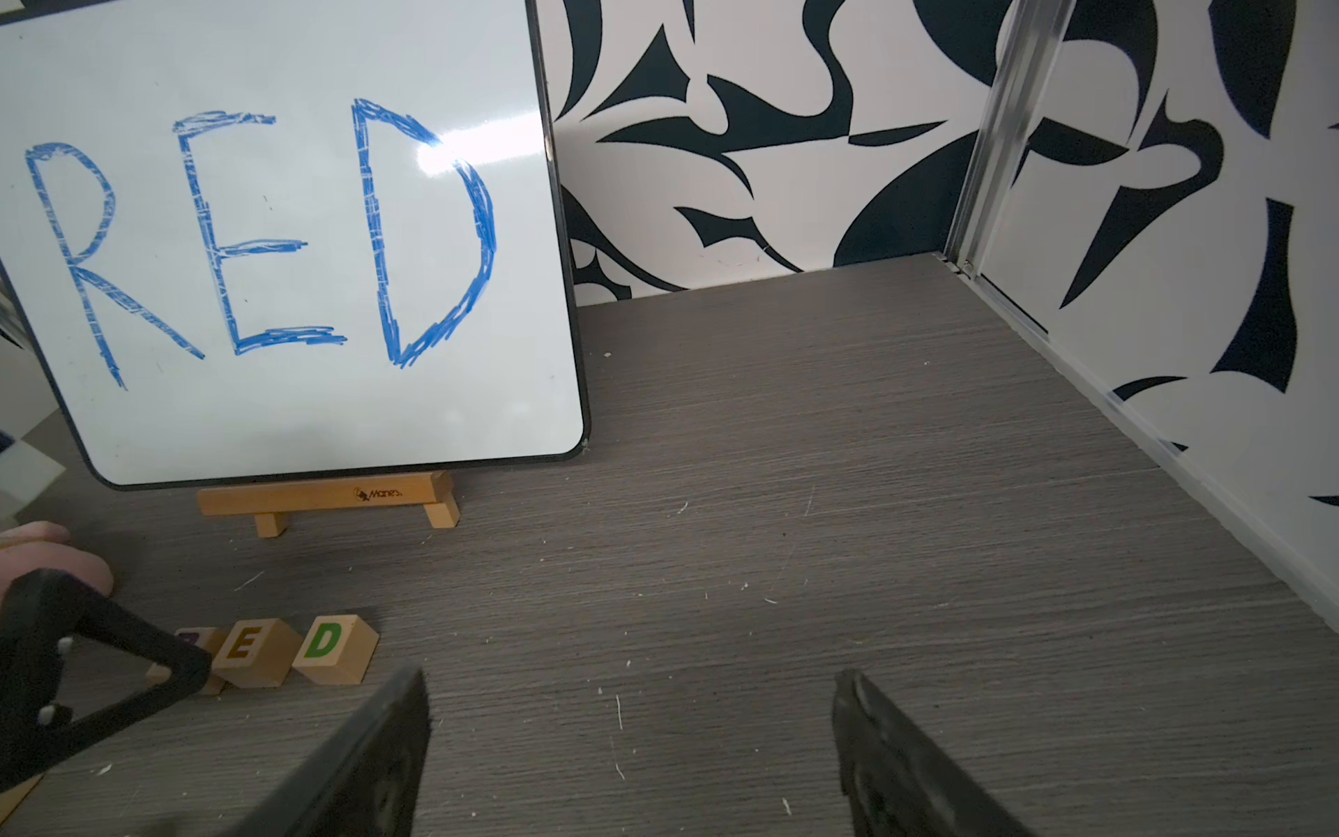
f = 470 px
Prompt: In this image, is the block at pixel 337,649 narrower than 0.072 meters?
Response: Yes

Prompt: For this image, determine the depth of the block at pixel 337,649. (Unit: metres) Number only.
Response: 0.293

